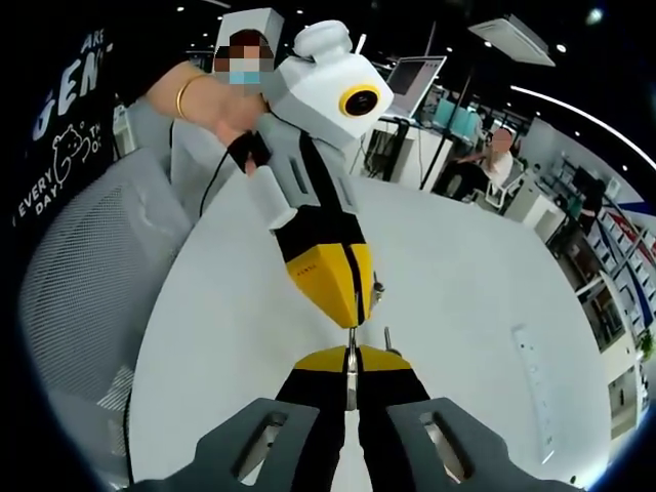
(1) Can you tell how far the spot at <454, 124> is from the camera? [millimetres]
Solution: About 1373mm from the camera.
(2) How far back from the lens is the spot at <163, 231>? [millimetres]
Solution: Somewhere near 250mm.
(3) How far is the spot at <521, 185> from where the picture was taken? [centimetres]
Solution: Looks like 235.2cm.
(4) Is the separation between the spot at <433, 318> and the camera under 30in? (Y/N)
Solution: Y
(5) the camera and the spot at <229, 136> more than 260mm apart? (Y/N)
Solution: N
